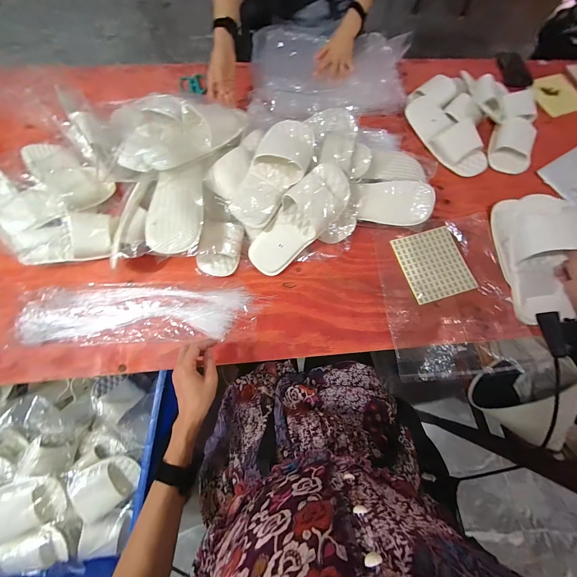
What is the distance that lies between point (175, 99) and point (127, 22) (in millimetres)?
1916

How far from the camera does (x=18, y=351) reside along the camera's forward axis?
1.766 ft

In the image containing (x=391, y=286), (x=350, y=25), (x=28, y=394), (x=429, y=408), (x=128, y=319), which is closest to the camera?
(x=128, y=319)

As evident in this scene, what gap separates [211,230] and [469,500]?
125.1cm

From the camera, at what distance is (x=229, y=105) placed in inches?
28.60

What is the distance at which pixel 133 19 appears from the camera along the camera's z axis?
174.2cm

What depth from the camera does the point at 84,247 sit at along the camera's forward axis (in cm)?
57.9

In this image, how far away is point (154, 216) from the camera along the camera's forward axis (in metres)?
0.520

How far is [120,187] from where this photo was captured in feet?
2.136

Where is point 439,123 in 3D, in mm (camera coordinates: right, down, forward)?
(431, -471, 758)

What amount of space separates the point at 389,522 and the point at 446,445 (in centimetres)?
104.7

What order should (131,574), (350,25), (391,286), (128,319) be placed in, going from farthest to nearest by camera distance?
(350,25) → (391,286) → (128,319) → (131,574)

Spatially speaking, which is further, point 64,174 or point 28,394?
point 28,394

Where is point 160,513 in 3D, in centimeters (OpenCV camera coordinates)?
(-16.2, 28.4, 33.4)

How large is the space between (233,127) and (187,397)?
1.906ft

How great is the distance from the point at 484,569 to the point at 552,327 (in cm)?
38.3

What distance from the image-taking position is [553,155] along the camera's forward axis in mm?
772

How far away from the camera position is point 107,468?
0.608 meters

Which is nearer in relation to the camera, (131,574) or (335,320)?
(131,574)

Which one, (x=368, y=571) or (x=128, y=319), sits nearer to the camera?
(x=368, y=571)

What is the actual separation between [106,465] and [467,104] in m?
1.333

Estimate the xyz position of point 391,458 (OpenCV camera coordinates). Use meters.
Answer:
(0.172, 0.282, 0.441)

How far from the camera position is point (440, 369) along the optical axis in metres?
0.575
